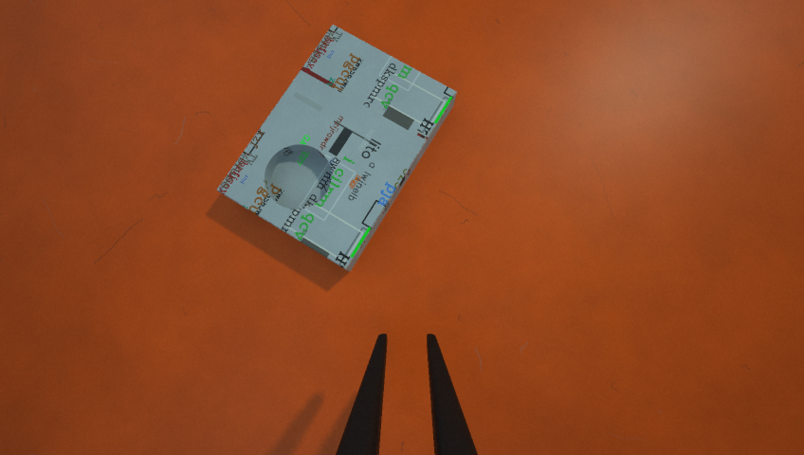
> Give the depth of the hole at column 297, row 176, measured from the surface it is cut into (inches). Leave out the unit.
0.4
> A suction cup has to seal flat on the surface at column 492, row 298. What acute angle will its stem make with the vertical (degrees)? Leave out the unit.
0
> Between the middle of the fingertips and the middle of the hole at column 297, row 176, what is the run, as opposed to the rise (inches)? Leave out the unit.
3.7
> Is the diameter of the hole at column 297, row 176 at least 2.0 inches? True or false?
False.
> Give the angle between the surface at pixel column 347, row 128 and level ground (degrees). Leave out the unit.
0
